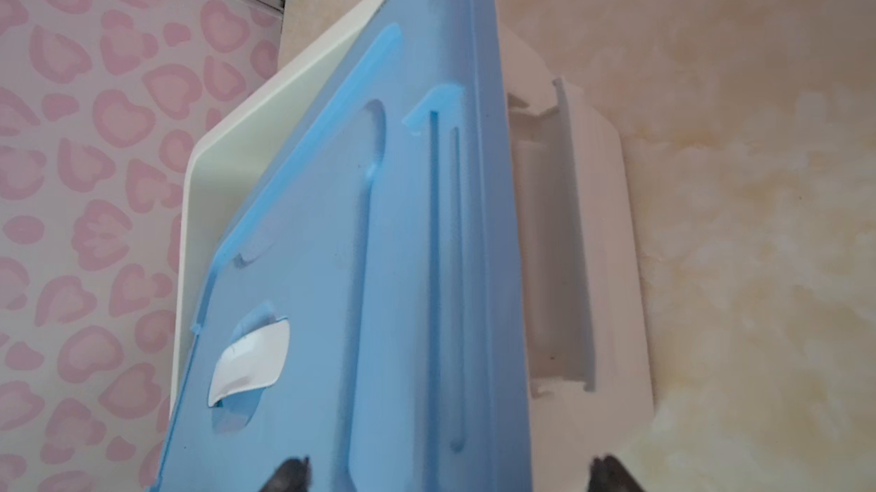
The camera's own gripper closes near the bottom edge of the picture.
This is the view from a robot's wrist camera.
How far is the white box seen at (212, 157) displaced sideways from the gripper fingers (m)? Just the number. Positive means right.
-0.186
What's the approach-axis offset to the white box seen at (212, 157) from the fingertips (m)? Just the number.
0.305
